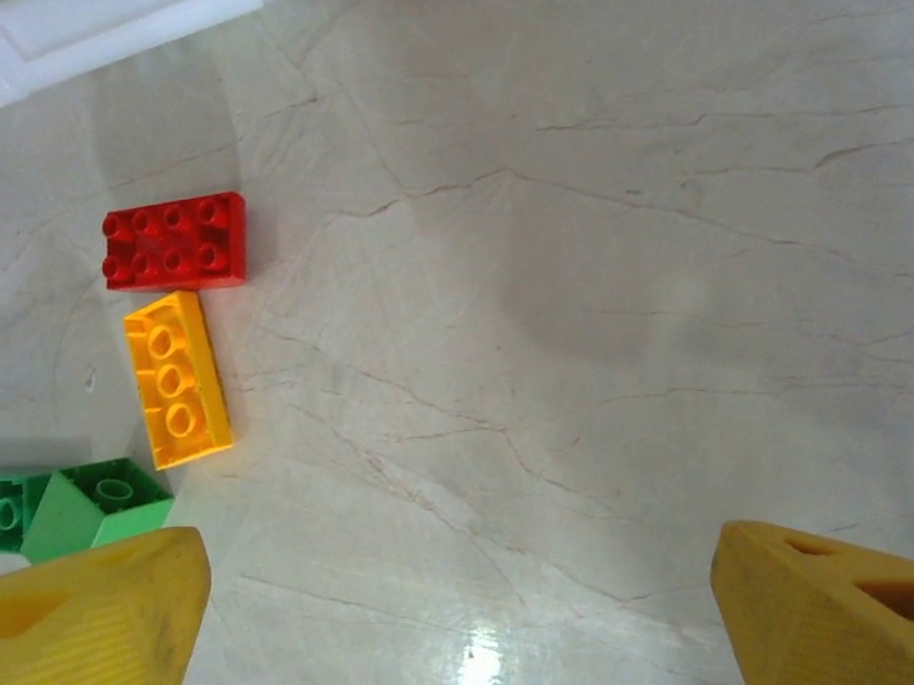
> Is the red brick located at [174, 240] positioned less than 12 in from the arm's fingertips? Answer yes or no.
yes
> What about the orange brick located at [177, 378], within 11 in of the jaw tips? Answer yes or no.
yes
